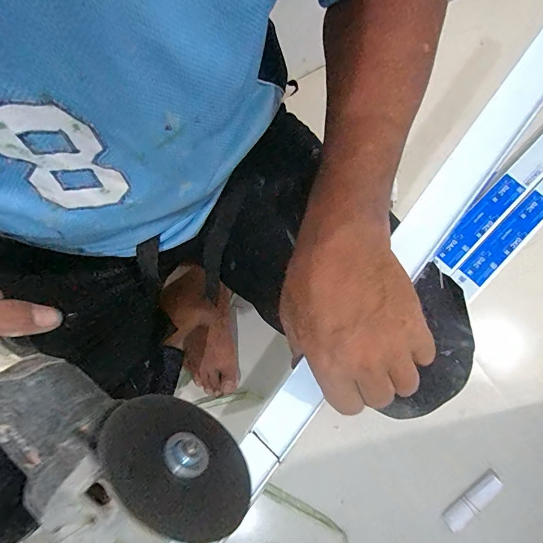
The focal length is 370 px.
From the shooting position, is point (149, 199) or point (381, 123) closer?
point (381, 123)

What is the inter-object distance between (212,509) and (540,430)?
70.1 centimetres

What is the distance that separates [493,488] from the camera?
60.1 cm

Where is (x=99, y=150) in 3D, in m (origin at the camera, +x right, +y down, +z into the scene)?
(-0.102, -0.072, 0.224)

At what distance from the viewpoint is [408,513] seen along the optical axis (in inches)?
24.37

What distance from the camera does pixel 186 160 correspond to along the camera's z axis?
26.4 cm

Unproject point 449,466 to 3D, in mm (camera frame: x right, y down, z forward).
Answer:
(321, 351, 638)

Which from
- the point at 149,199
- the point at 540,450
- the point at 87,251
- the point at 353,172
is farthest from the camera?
the point at 540,450

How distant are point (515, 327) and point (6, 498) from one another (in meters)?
0.85

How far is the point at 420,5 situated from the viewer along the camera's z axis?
0.804 feet

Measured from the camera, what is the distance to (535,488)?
0.61m

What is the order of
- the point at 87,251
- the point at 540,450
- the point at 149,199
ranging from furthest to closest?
the point at 540,450 > the point at 87,251 > the point at 149,199

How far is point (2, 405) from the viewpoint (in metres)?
0.24

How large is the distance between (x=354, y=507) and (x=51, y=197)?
66.4 cm

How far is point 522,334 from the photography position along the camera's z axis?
72.5 centimetres

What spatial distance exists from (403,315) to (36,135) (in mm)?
246

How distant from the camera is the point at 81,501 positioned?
0.707 ft

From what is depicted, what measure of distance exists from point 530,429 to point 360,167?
0.68 meters

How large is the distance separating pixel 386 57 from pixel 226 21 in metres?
0.11

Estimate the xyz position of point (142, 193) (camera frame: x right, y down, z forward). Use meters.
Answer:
(-0.092, -0.056, 0.269)

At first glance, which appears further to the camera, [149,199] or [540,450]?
[540,450]

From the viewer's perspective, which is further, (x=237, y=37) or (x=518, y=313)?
(x=518, y=313)

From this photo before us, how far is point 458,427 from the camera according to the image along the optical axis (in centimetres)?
65.6
